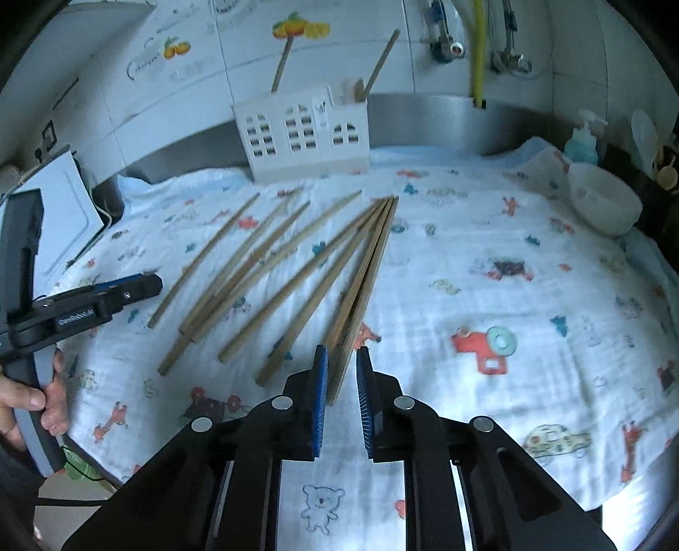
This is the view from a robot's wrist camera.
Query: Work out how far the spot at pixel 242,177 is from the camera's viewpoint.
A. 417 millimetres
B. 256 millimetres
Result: A
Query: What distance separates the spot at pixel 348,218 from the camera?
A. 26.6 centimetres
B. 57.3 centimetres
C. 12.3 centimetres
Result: A
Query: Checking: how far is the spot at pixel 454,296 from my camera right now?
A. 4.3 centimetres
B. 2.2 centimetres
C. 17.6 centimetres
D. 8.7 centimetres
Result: C
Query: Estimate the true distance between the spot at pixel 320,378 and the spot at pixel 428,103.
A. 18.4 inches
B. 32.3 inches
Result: A
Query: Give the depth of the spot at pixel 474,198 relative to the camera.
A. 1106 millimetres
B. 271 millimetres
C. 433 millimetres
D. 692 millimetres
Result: B
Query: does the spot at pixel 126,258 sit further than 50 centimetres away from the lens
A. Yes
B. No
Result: B
